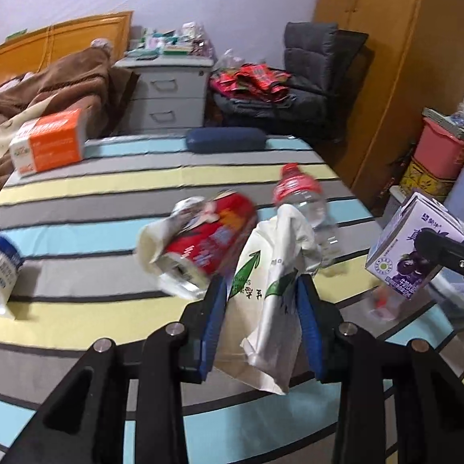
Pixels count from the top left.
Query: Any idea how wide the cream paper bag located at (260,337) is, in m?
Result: 0.030 m.
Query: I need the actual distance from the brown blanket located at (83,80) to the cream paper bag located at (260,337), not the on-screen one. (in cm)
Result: 96.3 cm.
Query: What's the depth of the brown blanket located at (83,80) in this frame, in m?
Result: 0.601 m.
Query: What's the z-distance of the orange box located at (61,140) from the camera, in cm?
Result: 26.6 cm.
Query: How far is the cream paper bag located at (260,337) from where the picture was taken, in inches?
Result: 3.6 in.
